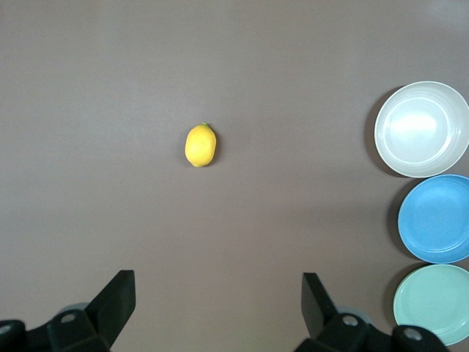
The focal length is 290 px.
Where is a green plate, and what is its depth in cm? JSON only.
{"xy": [432, 297], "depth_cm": 64.8}
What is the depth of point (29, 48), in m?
0.613
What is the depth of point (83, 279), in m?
0.679
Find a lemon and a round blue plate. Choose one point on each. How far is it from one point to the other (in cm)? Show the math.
Lemon: at (201, 142), depth ~ 57.3 cm
Round blue plate: at (434, 212), depth ~ 62.3 cm
Offset across the image ~ 53.0 cm
Depth offset = 62.3 - 57.3 = 5.0 cm
Distance = sqrt(offset across the image**2 + depth offset**2) = sqrt(53.0**2 + 5.0**2) = 53.2 cm
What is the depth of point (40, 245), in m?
0.671
